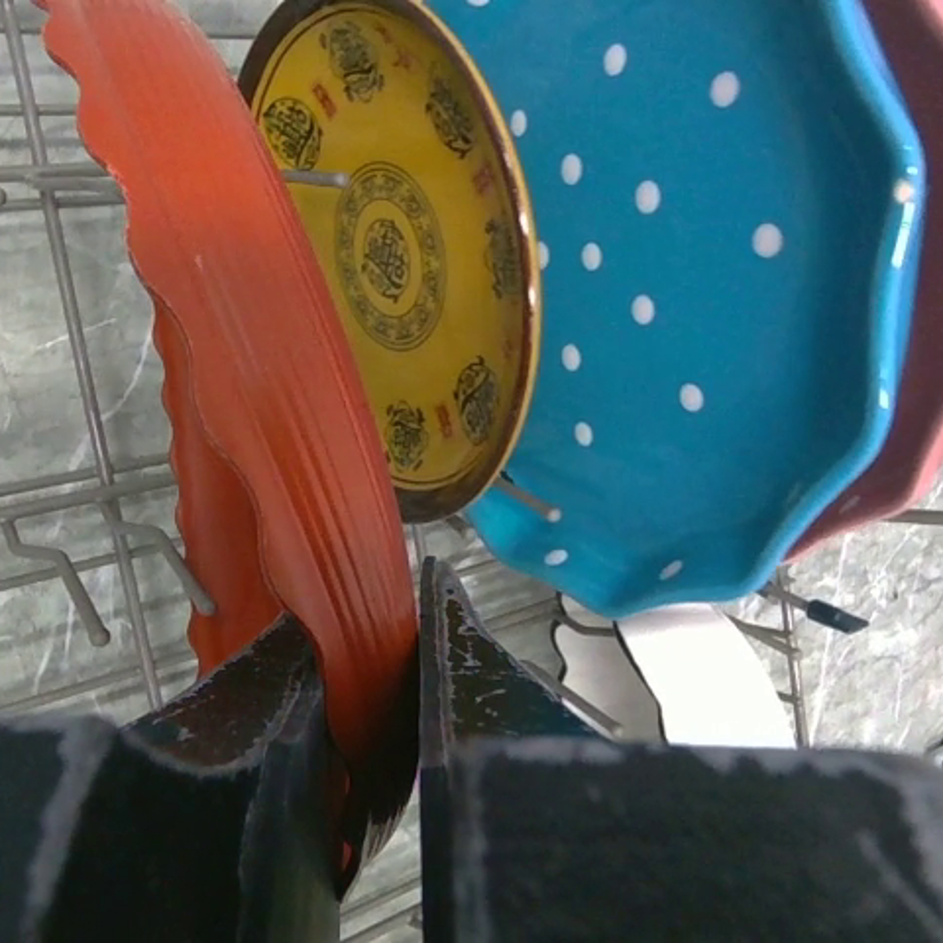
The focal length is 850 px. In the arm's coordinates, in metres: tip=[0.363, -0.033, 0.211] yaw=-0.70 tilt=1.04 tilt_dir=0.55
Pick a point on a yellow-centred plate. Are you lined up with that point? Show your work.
Yellow-centred plate: pixel (376, 109)
Where the gripper would land if lowered straight down: (173, 552)
Error right in the image ≈ 0.028 m
Error up in the image ≈ 0.125 m
Image right, in the arm's axes = (cos(yaw), sin(yaw)) = (cos(-0.70), sin(-0.70)) = (0.765, -0.644)
Image up, in the arm's axes = (-sin(yaw), cos(yaw)) = (0.644, 0.765)
Move = error right * image right + error up * image up = 0.028 * (0.765, -0.644) + 0.125 * (0.644, 0.765) = (0.102, 0.078) m
Target = tip + move = (0.363, -0.033) + (0.102, 0.078) = (0.465, 0.045) m
Length of the move = sqrt(0.102^2 + 0.078^2) = 0.128 m
Lined up (within 0.02 m)? 0.128 >= 0.02, so no
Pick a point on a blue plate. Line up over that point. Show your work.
Blue plate: pixel (704, 116)
Where the gripper would land if lowered straight down: (173, 552)
Error right in the image ≈ 0.083 m
Error up in the image ≈ 0.106 m
Image right, in the arm's axes = (cos(yaw), sin(yaw)) = (cos(-0.70), sin(-0.70)) = (0.765, -0.644)
Image up, in the arm's axes = (-sin(yaw), cos(yaw)) = (0.644, 0.765)
Move = error right * image right + error up * image up = 0.083 * (0.765, -0.644) + 0.106 * (0.644, 0.765) = (0.132, 0.028) m
Target = tip + move = (0.363, -0.033) + (0.132, 0.028) = (0.495, -0.005) m
Length of the move = sqrt(0.132^2 + 0.028^2) = 0.135 m
Lined up before the move (within 0.02 m)? 0.135 >= 0.02, so no
